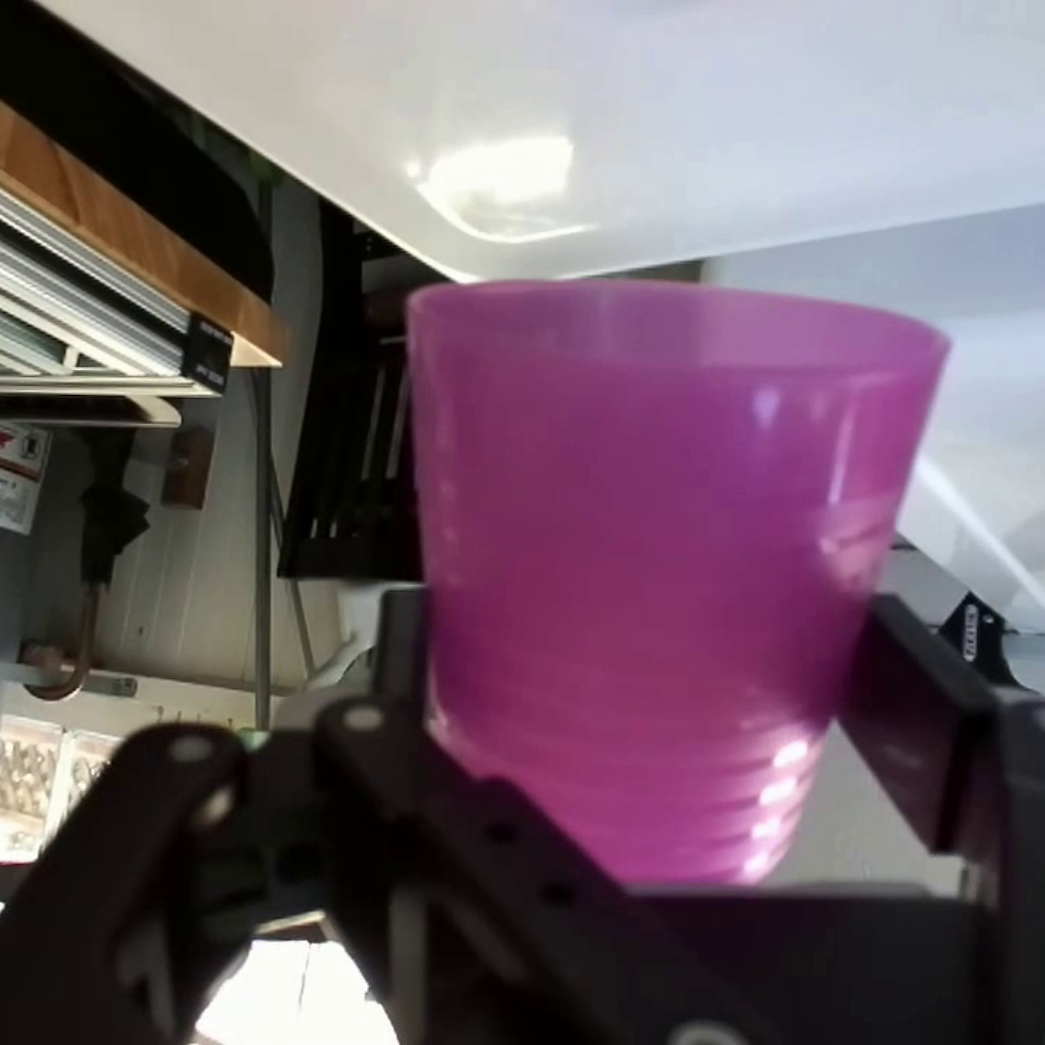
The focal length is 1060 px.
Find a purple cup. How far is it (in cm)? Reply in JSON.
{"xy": [664, 510], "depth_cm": 12.5}
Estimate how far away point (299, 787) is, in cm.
11.6
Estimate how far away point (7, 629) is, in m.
2.00
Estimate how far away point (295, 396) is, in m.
1.76
